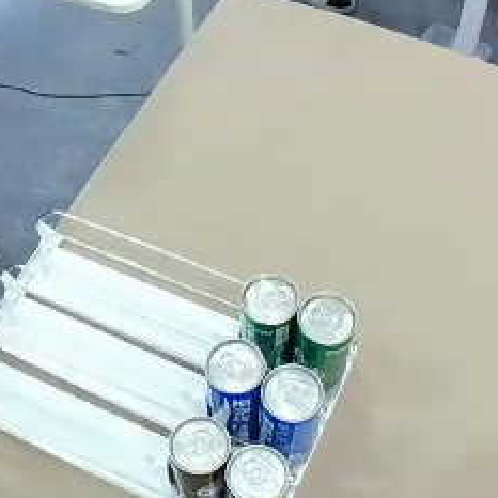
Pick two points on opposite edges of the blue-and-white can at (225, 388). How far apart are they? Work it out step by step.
Physical size: about 4.3 cm
Endpoints: (207, 386), (258, 393)
Size in pixels = sqrt((258 - 207)^2 + (393 - 386)^2) = 51 px
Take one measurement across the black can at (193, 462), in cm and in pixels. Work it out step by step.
Physical size: about 4.6 cm
Endpoints: (169, 462), (225, 462)
Size in pixels = 225 - 169 = 56 px
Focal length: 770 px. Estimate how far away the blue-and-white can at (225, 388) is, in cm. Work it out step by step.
Depth = focal length * physical size / size in pixels = 770 * 4.3 / 51 = 64.9 cm
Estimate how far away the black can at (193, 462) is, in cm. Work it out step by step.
Depth = focal length * physical size / size in pixels = 770 * 4.6 / 56 = 63.2 cm
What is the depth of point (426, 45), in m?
1.003
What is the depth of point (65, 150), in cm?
216.0
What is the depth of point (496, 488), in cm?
70.8
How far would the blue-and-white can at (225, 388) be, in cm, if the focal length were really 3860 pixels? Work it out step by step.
Depth = focal length * physical size / size in pixels = 3860 * 4.3 / 51 = 325.5 cm
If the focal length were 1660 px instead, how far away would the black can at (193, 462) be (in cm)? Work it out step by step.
Depth = focal length * physical size / size in pixels = 1660 * 4.6 / 56 = 136.4 cm
